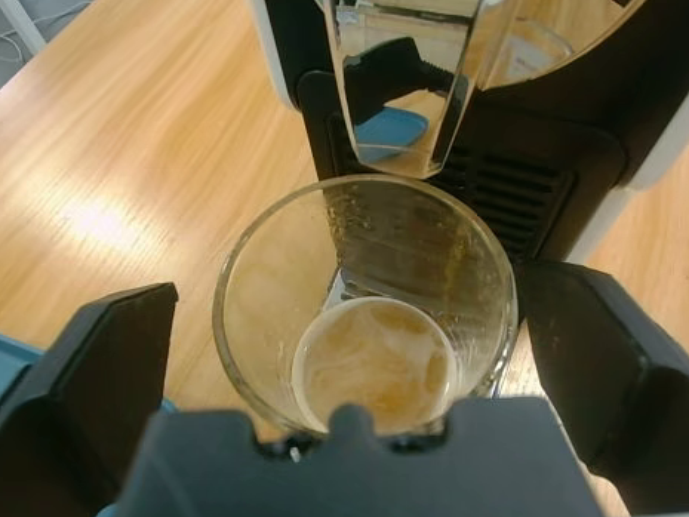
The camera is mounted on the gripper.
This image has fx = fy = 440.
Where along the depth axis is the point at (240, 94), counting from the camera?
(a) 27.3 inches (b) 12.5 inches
b
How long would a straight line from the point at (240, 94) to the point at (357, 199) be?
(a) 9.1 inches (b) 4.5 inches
a
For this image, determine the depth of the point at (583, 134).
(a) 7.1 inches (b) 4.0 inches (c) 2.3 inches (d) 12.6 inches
b
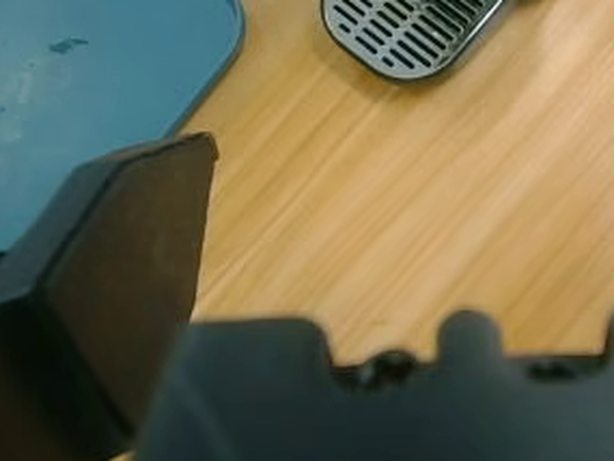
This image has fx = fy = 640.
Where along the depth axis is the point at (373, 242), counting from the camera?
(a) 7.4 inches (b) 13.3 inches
b
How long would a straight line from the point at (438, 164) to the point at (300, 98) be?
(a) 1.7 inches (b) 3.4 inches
b
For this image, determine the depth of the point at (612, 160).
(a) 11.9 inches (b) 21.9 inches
a
